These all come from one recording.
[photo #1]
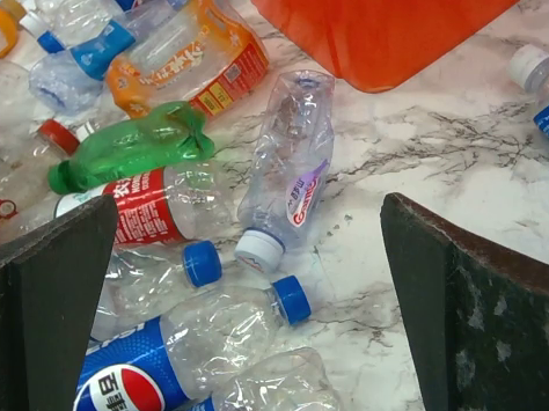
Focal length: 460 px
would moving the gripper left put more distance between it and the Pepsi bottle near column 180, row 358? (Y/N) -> N
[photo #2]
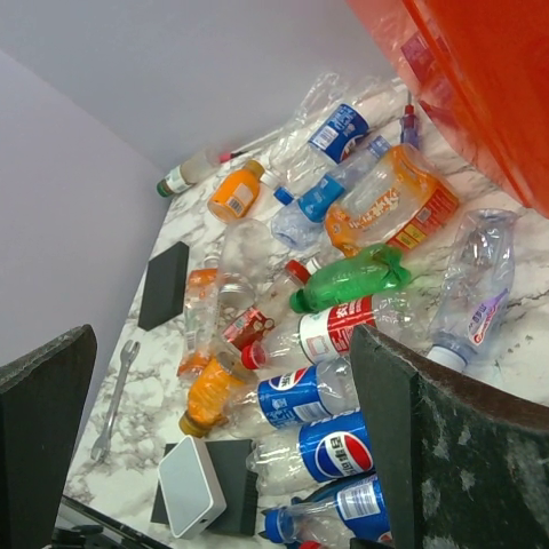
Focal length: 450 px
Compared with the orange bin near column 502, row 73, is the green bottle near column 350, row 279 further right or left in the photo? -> left
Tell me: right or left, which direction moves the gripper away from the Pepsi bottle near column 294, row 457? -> left
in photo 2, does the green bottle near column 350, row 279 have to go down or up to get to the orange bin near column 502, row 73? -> up
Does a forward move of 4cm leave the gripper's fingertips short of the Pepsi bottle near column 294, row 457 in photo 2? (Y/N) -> Y
